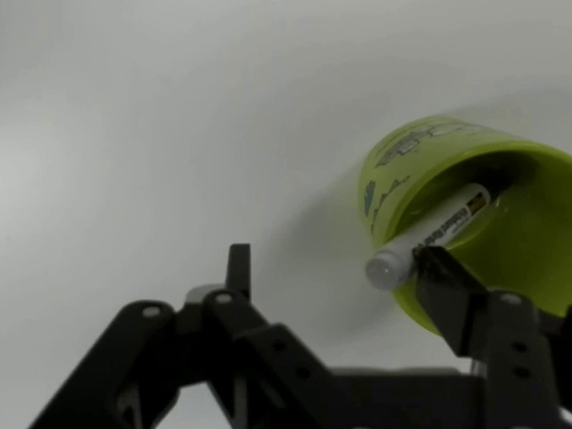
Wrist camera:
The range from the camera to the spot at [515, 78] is 26.6 cm.
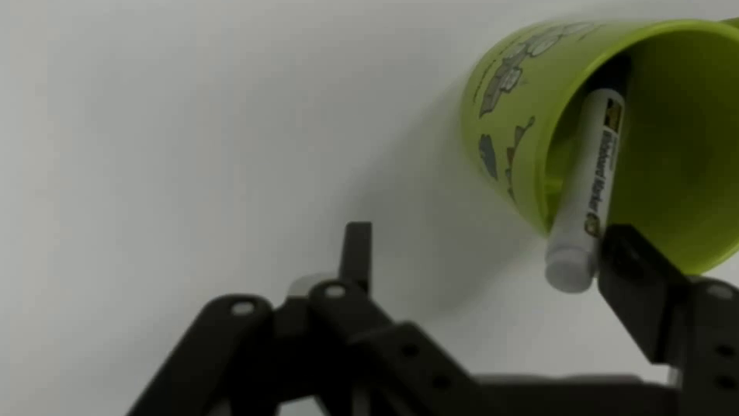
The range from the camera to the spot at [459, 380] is 8.9 cm.
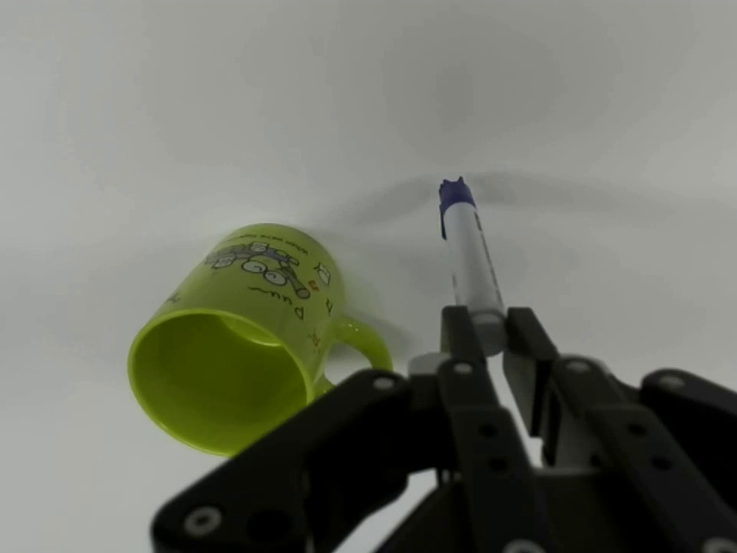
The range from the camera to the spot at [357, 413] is 11.0 cm.
